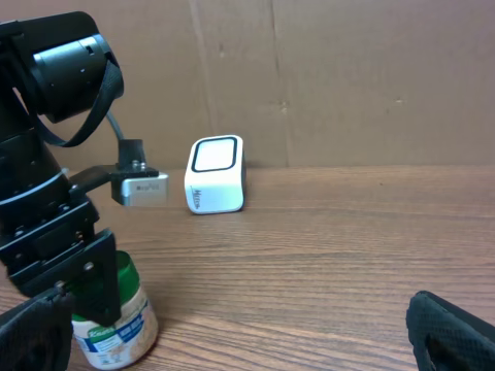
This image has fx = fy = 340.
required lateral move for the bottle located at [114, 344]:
left
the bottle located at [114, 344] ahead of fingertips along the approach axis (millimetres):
125
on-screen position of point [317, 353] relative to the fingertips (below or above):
below
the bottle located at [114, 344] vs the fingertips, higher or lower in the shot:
lower
